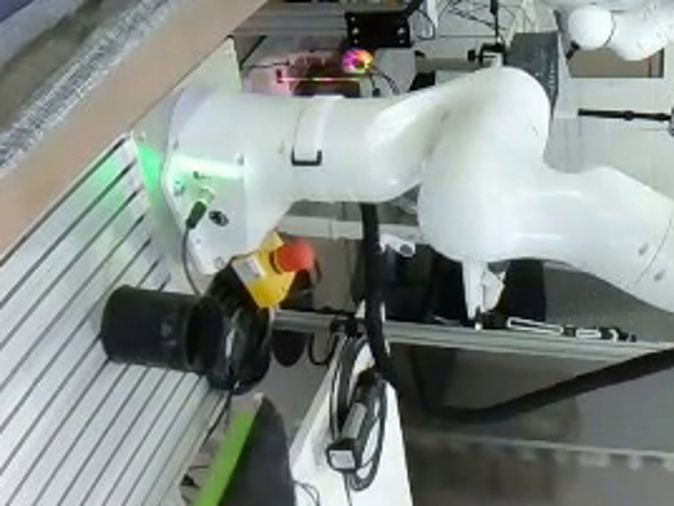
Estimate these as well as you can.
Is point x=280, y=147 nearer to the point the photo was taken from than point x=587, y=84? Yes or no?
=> yes
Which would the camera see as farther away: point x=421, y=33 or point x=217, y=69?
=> point x=421, y=33
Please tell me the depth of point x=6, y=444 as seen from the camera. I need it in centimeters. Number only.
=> 76.7
